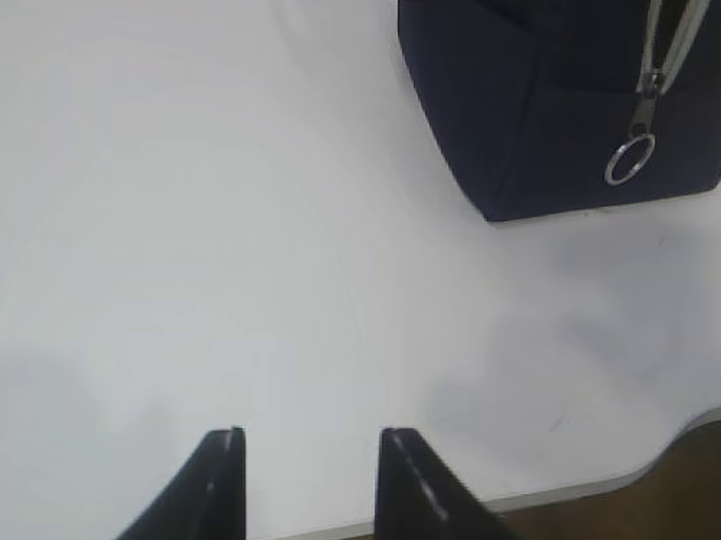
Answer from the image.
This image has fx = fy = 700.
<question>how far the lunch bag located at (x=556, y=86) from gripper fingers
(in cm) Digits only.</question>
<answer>28.0</answer>
